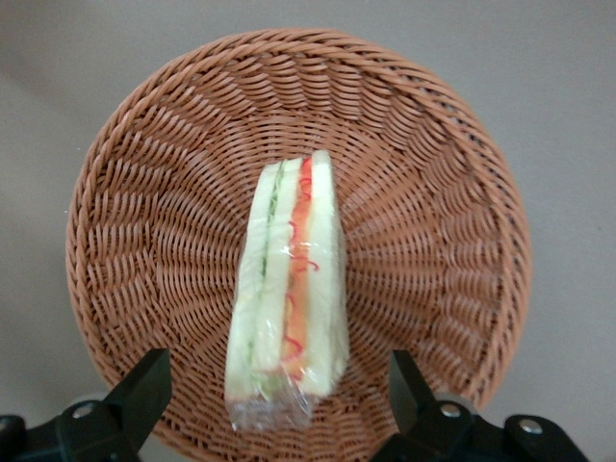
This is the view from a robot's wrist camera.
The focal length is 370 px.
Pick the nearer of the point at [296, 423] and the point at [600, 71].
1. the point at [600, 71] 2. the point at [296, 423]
2

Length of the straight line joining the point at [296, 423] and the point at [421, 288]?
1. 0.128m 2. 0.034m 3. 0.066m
1

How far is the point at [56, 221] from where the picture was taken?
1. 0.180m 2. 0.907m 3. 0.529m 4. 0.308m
4

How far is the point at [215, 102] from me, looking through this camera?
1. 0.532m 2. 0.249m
2

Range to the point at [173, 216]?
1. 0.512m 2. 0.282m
2

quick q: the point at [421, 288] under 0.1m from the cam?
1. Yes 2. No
2

